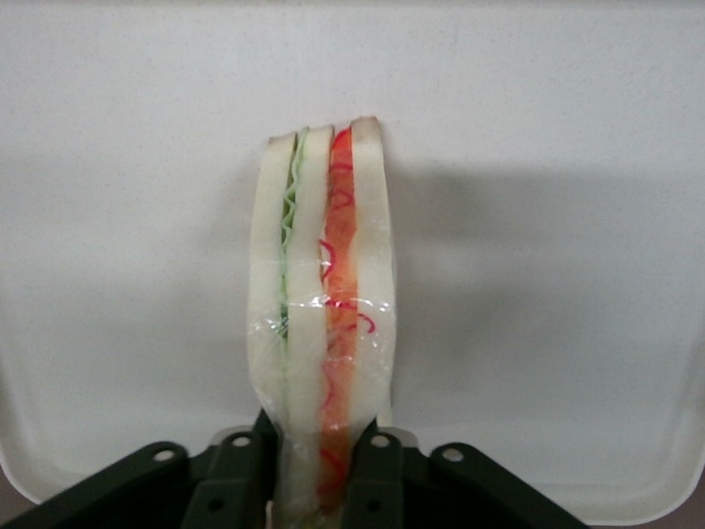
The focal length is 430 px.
[INFO] the point at x=318, y=367 depth value: 12.4 centimeters
[INFO] the point at x=8, y=260 vs the point at x=116, y=446 nearer: The point at x=8, y=260
[INFO] true distance the point at x=318, y=367 to the point at x=300, y=158: 8.2 centimeters
